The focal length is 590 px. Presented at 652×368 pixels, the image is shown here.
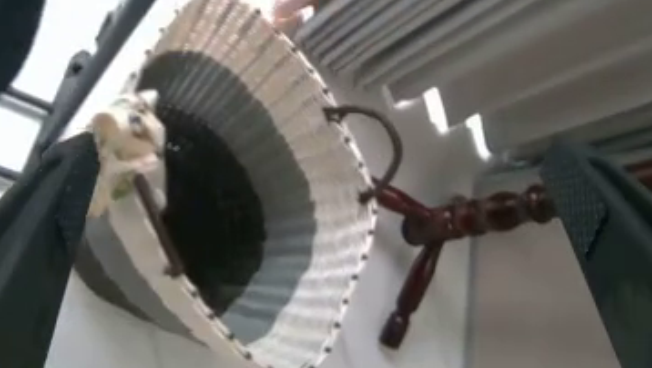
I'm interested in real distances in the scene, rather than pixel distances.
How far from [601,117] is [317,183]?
922 millimetres

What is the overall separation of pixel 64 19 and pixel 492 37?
900 millimetres

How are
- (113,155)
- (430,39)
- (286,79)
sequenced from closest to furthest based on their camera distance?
(113,155)
(286,79)
(430,39)

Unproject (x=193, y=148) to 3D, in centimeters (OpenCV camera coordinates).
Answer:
(-25.7, -7.1, 111.9)

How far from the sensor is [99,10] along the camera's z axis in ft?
3.732

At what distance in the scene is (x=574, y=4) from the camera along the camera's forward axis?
3.970ft

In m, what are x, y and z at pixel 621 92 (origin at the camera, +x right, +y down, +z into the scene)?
(0.705, -0.224, 1.476)

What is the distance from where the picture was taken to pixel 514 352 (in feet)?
5.104

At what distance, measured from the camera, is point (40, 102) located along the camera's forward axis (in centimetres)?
103.7

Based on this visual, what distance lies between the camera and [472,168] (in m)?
1.782

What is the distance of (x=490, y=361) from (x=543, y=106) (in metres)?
0.678

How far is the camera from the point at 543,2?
1.229 m

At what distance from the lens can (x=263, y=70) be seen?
3.104 ft

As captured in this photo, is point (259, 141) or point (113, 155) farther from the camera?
point (259, 141)

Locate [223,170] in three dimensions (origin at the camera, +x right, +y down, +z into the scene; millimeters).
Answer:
(-202, -29, 1128)

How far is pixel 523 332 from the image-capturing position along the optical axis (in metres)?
1.556

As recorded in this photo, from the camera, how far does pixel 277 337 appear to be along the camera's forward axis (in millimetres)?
915

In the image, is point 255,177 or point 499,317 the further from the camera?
point 499,317

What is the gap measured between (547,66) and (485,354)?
2.469 ft

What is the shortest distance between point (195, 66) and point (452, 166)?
968mm

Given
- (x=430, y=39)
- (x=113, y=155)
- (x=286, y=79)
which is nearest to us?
(x=113, y=155)

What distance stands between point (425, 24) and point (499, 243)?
675 millimetres
